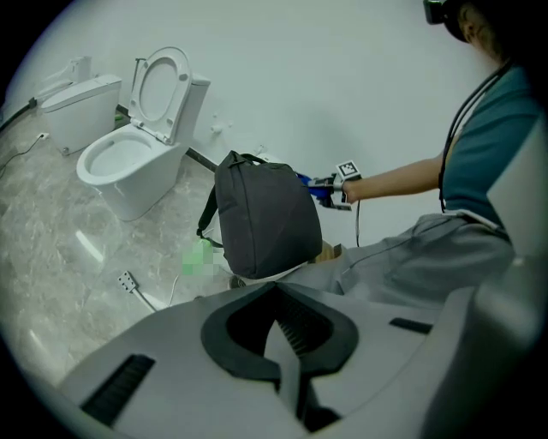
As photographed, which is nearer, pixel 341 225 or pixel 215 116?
pixel 215 116

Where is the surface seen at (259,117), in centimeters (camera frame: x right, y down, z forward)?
(-7.9, -66.4, 71.1)

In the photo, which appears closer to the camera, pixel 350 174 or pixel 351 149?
pixel 350 174

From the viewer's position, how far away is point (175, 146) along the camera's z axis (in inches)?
20.28

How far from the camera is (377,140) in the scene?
621mm

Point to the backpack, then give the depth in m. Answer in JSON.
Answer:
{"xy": [261, 219], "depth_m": 0.299}

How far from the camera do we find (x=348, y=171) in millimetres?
377

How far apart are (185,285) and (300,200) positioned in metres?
0.702

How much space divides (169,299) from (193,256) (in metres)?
0.267

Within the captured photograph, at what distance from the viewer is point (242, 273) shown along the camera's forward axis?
295 millimetres

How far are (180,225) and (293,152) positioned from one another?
35.00 inches

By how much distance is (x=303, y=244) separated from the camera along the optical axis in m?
0.351

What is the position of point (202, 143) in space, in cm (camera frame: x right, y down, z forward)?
(-55.8, -61.6, 89.5)

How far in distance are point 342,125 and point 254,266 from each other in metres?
0.904

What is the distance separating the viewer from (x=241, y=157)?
0.374m

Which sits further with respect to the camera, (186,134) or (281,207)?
(186,134)

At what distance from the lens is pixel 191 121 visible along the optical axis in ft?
1.621

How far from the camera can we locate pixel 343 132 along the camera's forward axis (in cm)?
66.2
